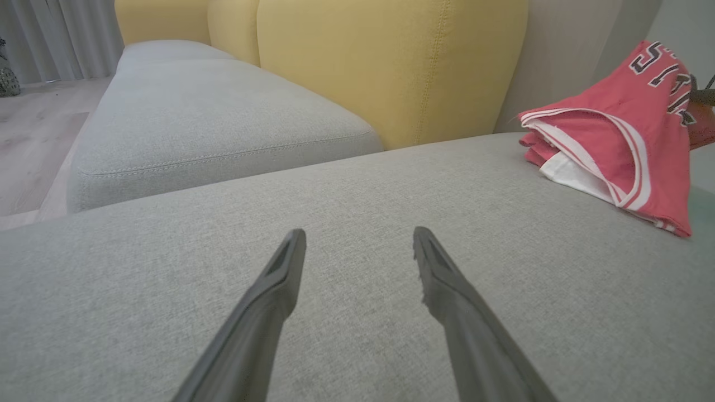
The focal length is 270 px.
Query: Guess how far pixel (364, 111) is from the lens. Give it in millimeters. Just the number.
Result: 699
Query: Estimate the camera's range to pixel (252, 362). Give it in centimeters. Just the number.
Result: 6.0
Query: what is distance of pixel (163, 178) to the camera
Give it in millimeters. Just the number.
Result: 394
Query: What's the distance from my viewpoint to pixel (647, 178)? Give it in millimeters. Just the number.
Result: 262
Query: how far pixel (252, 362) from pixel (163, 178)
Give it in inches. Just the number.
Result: 17.0
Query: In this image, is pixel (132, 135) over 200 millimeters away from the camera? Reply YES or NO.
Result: YES
